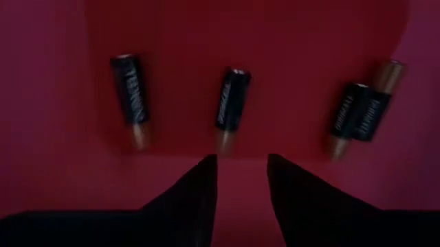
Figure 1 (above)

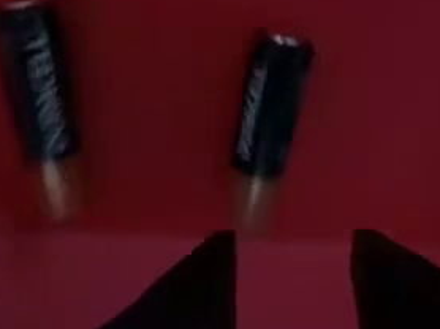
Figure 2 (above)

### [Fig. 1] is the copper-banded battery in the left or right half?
left

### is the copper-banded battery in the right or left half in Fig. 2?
left

